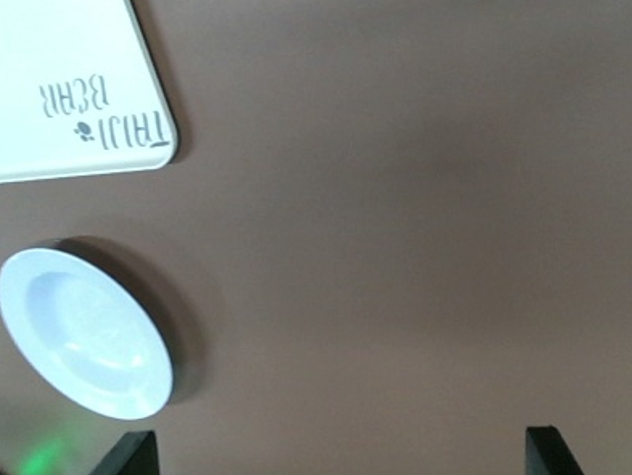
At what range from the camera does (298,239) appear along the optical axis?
0.538 meters

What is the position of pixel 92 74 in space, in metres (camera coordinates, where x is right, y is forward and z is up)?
(-0.189, 0.545, 0.139)

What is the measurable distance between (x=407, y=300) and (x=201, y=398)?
1.005 feet

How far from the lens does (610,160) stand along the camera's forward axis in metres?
0.388

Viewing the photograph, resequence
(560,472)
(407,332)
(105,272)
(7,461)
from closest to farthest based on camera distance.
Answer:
(560,472)
(407,332)
(105,272)
(7,461)

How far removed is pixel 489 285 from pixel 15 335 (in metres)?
0.549

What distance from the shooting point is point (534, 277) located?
1.493ft

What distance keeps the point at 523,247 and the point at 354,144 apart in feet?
0.483

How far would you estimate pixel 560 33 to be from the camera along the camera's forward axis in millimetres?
364

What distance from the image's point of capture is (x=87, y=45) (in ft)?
1.743

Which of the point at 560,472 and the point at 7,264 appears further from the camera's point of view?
the point at 7,264

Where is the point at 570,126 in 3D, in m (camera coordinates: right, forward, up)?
(0.166, 0.389, 0.073)

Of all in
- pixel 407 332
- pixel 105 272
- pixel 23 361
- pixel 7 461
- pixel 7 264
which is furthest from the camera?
pixel 7 461

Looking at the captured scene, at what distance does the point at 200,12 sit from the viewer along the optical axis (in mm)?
472

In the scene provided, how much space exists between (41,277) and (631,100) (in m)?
0.588

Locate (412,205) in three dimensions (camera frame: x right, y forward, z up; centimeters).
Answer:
(7.4, 47.2, 2.5)

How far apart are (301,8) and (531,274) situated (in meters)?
0.256

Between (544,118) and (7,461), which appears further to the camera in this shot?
(7,461)

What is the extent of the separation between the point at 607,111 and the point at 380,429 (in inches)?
14.81

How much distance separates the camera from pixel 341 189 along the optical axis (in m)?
0.493

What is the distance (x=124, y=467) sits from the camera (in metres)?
0.136

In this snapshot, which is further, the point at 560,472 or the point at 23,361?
the point at 23,361

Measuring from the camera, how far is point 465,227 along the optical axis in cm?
46.0
